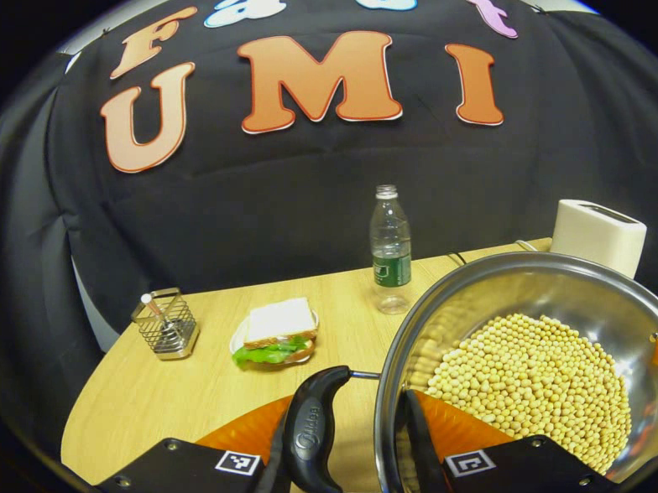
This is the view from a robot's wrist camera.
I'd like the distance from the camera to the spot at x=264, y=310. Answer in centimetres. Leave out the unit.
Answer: 41.4
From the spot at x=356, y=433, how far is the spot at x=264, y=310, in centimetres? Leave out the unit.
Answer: 25.9
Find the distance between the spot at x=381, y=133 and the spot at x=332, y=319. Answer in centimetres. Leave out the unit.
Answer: 45.3
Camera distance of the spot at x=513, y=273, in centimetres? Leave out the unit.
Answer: 16.8
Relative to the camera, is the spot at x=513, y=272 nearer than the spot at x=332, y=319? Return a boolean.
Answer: true
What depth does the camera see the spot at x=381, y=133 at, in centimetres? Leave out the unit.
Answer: 54.4
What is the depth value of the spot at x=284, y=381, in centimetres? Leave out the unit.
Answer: 31.7
